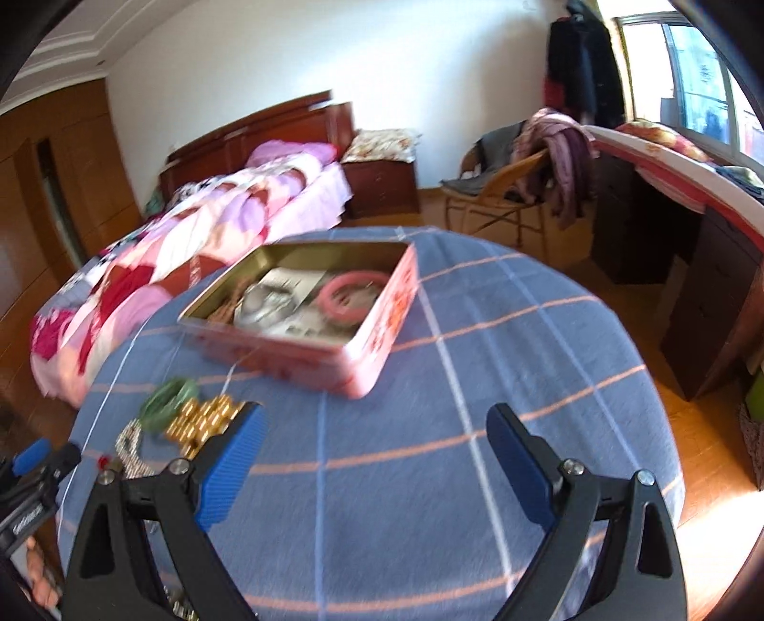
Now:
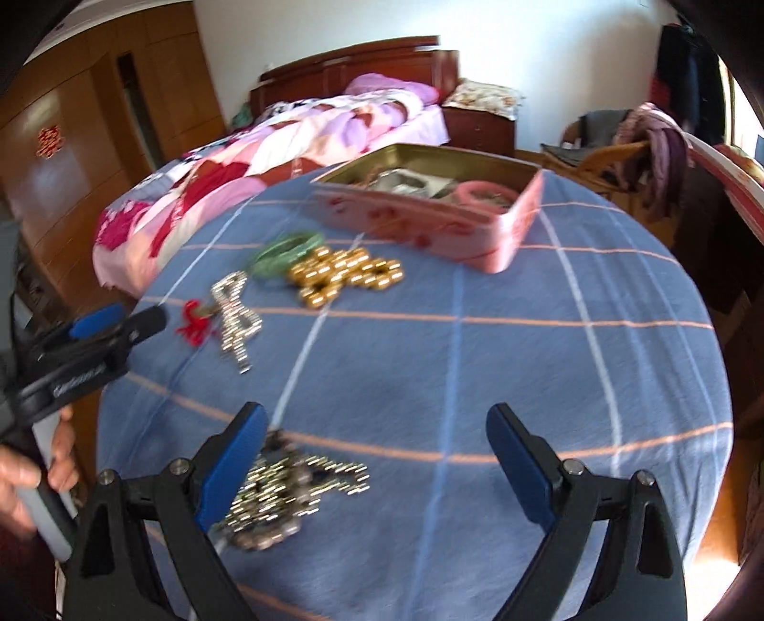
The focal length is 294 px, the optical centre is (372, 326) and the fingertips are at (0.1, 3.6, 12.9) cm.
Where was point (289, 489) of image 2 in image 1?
out of view
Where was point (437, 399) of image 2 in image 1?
[307, 556]
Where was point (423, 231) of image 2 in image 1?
[282, 364]
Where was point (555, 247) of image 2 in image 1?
[434, 337]
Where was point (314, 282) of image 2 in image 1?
[188, 441]
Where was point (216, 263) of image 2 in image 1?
[118, 409]
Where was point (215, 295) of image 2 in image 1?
[119, 452]
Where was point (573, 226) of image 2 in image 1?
[457, 298]
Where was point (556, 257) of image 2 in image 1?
[435, 351]
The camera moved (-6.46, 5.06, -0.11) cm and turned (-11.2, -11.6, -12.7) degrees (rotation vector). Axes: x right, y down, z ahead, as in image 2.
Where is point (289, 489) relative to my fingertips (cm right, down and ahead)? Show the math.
Same point in image 1: out of view, so can't triangulate
Depth by eye ≈ 11.6 cm
Right of the camera ≈ -3.8 cm
Down from the camera ≈ 7.5 cm
From the fingertips = (right, down, depth) − fingertips = (-3.8, 7.5, 11.6) − (0.1, 3.6, 12.9) = (-3.9, 3.9, -1.3) cm
If I closed now, would that point be between the fingertips? no
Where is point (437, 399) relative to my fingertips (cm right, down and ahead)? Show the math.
Same point in image 1: (307, 556)
Lens distortion: too large to triangulate
Depth by eye ≈ 14.6 cm
Right of the camera ≈ 3.3 cm
Down from the camera ≈ 3.8 cm
From the fingertips = (right, down, depth) − fingertips = (3.3, 3.8, 14.6) − (0.1, 3.6, 12.9) = (3.2, 0.2, 1.7) cm
If I closed now, would that point be between the fingertips? no
